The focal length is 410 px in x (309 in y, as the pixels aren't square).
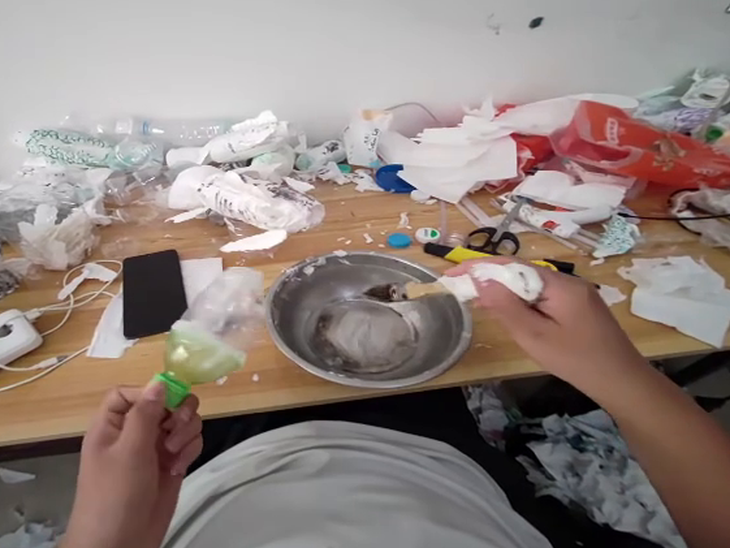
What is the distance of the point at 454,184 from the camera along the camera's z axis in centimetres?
67.3

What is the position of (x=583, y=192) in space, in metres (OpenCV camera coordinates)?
(0.301, -0.158, 0.650)

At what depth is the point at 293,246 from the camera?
0.582 meters

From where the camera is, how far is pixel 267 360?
0.437 metres

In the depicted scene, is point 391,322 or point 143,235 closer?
point 391,322

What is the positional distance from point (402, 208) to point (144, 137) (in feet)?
1.491

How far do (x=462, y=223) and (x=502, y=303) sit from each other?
372 mm

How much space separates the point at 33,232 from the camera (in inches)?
17.57

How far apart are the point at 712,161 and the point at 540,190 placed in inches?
9.67

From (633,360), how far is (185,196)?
466 mm

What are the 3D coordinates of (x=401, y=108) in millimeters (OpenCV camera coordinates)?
(68, -399, 730)

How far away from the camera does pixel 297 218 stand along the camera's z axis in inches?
16.40

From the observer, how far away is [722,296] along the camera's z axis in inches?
22.35

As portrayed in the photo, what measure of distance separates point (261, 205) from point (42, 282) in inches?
14.28

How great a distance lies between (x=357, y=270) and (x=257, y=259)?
0.145 meters

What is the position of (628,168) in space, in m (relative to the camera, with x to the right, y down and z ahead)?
(0.336, -0.189, 0.605)

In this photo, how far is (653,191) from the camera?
719mm

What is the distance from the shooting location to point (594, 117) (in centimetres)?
63.6

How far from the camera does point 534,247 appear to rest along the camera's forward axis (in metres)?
0.609
